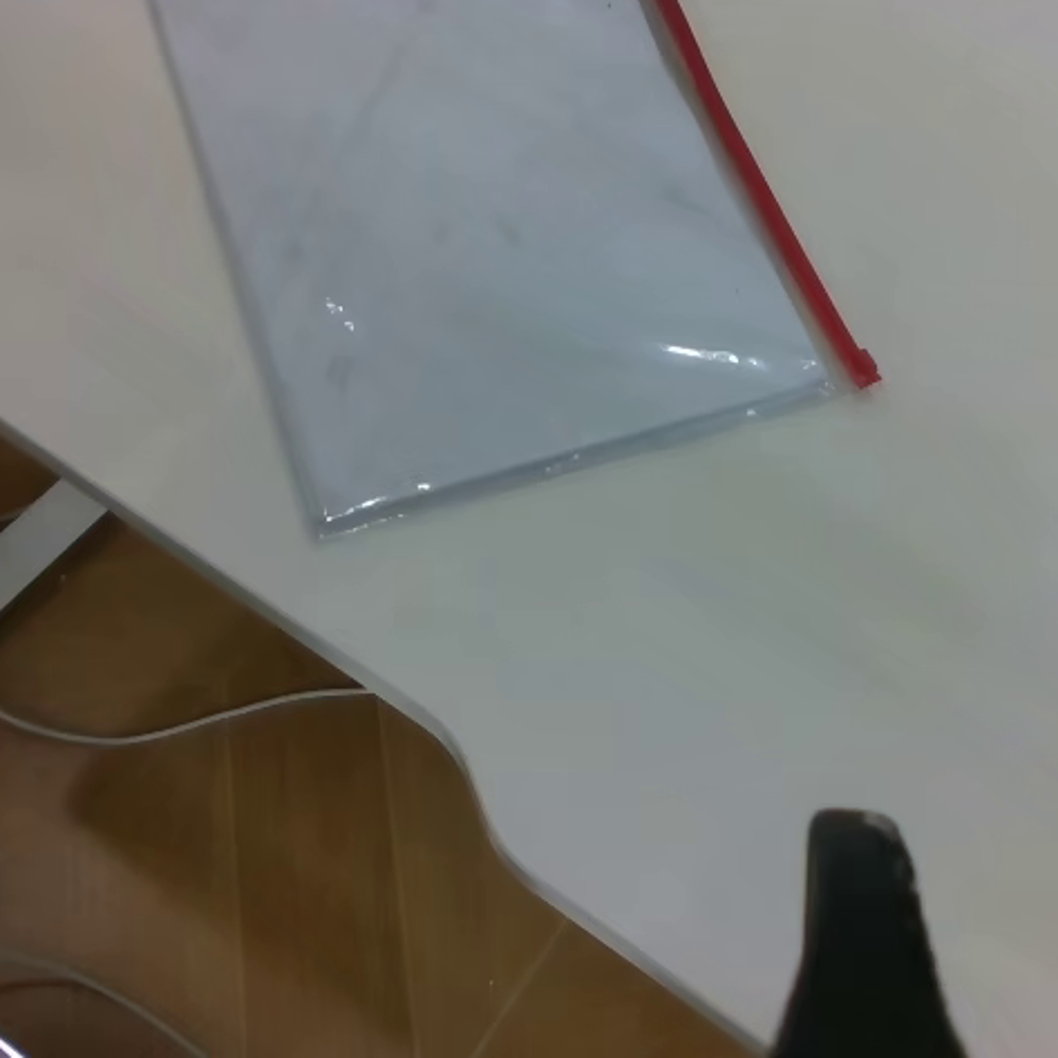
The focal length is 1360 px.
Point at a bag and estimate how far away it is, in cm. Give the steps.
Location: (482, 233)
Edge pixels: (231, 268), (730, 118)
Size in the image = sqrt((730 - 231)^2 + (268 - 118)^2) = 521 px
Actual size: about 23.1 cm
Depth = focal length * actual size / size in the image = 1360 * 23.1 / 521 = 60.3 cm
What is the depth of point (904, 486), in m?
0.543
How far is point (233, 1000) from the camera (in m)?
1.178
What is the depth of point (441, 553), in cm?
51.0
